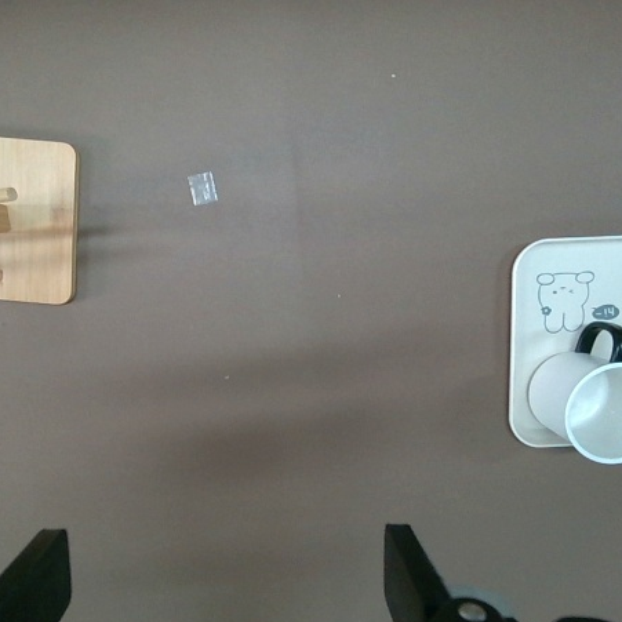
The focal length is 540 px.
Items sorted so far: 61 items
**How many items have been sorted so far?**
61 items

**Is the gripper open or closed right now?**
It's open.

**Would moving the gripper 30 in in its pointing direction leave it still before the small scrap at pixel (203, 189)?**
No.

**Estimate the left/right move needed to align the gripper with the small scrap at pixel (203, 189). (in inches) Use signs: + is right.**
-2.0

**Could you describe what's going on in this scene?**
A plain grey-brown surface is seen from above, with a wooden board partly in view on the left and a mug lying on its side on a pale tray at the right. A small shiny, clear scrap lies on the surface between them, and dark gripper fingers show along the bottom edge.

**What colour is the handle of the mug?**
The mug's handle is black.

